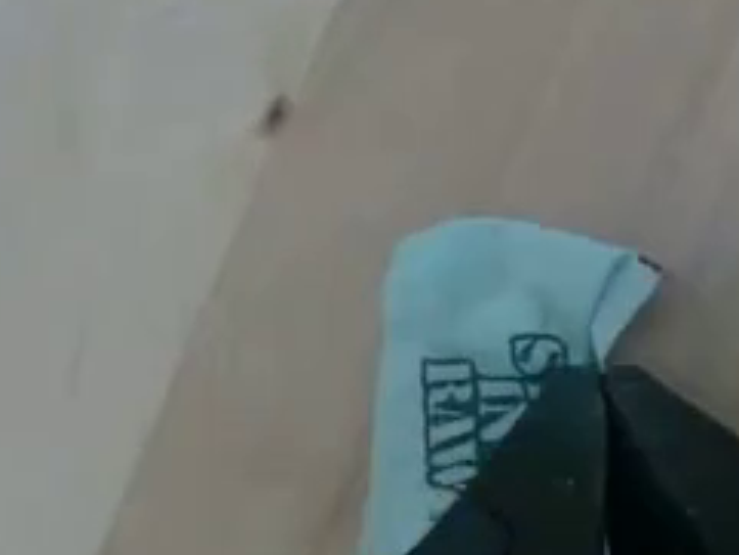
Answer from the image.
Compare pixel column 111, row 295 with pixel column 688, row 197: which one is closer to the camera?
pixel column 688, row 197
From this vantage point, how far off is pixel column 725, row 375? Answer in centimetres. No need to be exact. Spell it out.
ten centimetres
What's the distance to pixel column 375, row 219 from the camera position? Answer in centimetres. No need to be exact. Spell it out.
twelve centimetres
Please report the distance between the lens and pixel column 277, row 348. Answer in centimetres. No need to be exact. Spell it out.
twelve centimetres
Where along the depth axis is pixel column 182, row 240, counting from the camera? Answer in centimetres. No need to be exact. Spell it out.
twelve centimetres
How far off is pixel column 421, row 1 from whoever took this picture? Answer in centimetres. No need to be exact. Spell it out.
twelve centimetres
